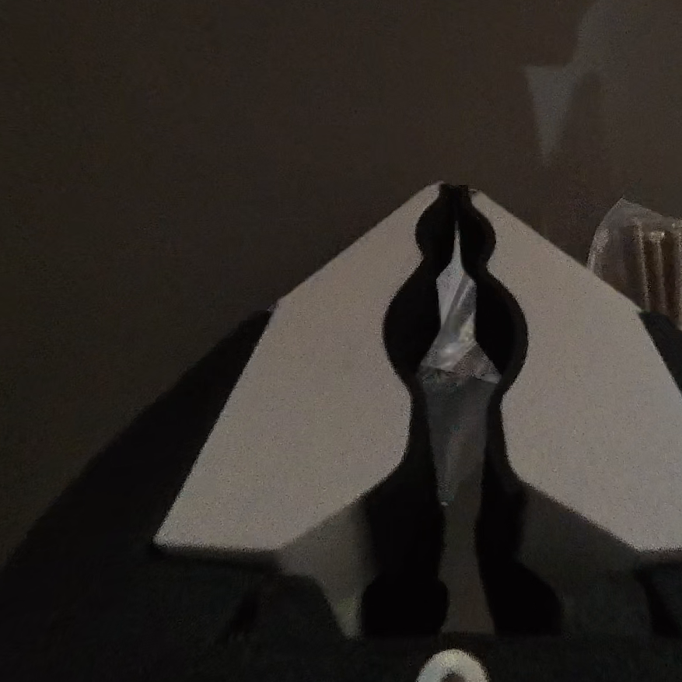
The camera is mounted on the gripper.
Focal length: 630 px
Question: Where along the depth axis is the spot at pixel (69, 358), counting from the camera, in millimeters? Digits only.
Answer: 193

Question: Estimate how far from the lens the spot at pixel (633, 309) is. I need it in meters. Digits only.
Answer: 0.089

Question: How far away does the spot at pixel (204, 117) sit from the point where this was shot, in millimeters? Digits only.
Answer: 173

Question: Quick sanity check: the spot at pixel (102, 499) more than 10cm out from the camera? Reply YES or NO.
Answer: NO

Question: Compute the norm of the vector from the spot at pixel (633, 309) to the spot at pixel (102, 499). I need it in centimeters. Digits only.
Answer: 7.4

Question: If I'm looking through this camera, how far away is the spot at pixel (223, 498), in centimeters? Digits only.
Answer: 7.6

